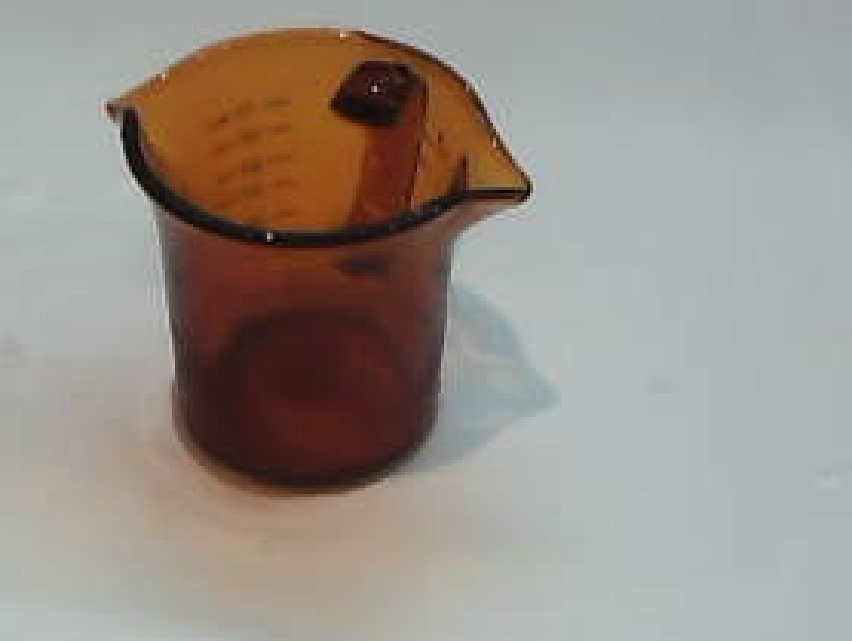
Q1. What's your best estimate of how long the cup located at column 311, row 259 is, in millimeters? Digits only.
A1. 80

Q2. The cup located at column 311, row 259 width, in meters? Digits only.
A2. 0.053

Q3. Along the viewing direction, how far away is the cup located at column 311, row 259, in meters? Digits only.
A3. 0.212

